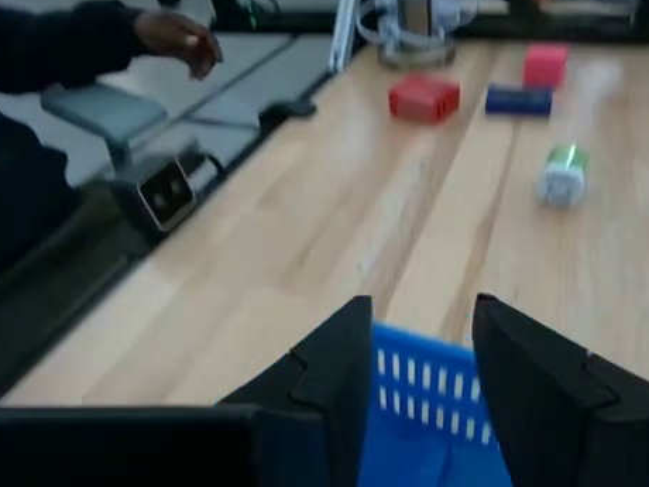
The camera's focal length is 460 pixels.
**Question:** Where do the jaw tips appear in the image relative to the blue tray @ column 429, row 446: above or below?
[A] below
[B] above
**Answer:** B

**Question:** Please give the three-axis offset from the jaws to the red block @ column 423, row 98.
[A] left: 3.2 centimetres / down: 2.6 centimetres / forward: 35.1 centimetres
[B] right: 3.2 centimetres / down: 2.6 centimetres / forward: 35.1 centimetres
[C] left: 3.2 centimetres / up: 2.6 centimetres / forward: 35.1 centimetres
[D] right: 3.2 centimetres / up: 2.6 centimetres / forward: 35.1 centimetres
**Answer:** D

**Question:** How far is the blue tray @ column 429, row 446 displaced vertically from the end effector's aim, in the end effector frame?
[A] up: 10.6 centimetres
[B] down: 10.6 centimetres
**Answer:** B

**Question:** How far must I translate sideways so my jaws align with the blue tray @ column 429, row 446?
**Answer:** right: 1.3 centimetres

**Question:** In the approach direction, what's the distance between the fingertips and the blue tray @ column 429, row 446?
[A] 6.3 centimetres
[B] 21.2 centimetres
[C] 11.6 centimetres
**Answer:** A

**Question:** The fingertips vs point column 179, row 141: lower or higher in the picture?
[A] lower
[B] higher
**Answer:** A

